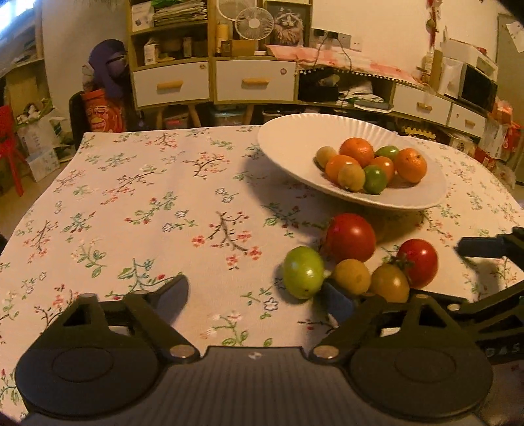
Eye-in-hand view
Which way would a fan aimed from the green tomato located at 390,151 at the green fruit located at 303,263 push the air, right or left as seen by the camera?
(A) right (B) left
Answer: B
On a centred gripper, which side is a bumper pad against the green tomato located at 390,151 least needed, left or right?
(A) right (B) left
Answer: B
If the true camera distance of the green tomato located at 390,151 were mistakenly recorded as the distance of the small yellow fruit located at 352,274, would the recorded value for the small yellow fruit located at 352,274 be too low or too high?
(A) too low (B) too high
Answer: B
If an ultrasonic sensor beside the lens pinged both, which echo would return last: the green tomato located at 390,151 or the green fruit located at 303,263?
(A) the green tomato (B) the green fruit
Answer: A
